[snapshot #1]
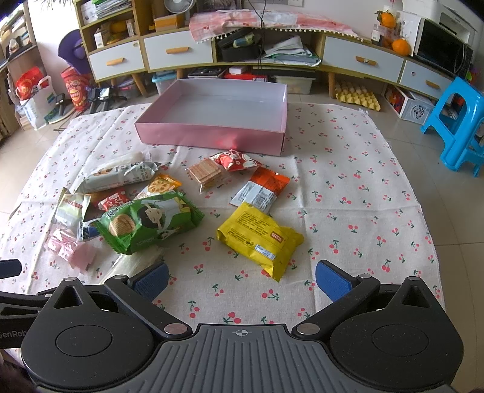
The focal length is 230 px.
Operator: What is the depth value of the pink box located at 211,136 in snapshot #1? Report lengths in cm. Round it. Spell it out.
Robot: Thirty-four centimetres
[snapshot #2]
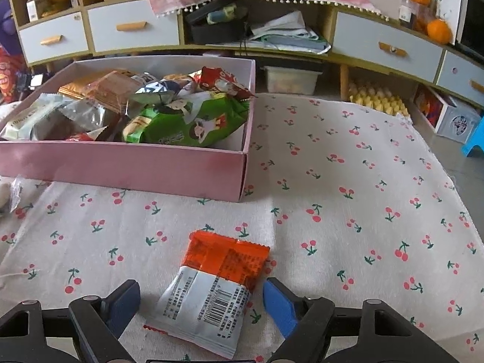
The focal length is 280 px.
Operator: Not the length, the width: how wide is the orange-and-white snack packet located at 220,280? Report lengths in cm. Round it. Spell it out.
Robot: Four centimetres
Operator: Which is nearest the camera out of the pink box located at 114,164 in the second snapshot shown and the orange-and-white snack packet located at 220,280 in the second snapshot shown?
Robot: The orange-and-white snack packet
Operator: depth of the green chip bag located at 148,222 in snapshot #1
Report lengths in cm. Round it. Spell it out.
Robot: Twenty-two centimetres
